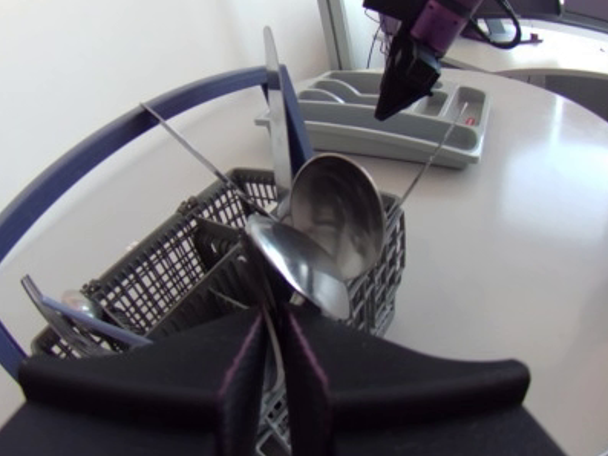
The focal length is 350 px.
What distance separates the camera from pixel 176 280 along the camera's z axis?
262 millimetres

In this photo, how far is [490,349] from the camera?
0.238 metres

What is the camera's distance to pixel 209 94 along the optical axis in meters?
0.157

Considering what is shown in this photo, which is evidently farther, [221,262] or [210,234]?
[210,234]

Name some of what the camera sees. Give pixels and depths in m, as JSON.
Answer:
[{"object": "spoon", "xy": [296, 265], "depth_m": 0.094}]

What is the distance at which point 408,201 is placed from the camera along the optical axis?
404mm

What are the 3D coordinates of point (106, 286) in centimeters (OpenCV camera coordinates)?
(-13.4, 4.2, 20.8)

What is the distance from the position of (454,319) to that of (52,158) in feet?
2.282

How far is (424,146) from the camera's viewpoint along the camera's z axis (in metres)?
0.427

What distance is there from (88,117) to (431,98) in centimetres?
66.7

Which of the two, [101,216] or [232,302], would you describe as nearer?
[232,302]

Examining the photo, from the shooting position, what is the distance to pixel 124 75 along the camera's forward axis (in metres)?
0.623

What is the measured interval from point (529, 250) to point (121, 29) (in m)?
0.812

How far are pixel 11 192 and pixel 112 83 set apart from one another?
1.015 ft

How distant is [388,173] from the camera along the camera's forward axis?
0.460 m

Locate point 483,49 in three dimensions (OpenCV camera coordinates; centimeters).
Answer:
(63.7, -60.7, 97.6)

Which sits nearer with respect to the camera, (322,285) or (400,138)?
(322,285)

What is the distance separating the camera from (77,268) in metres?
0.421
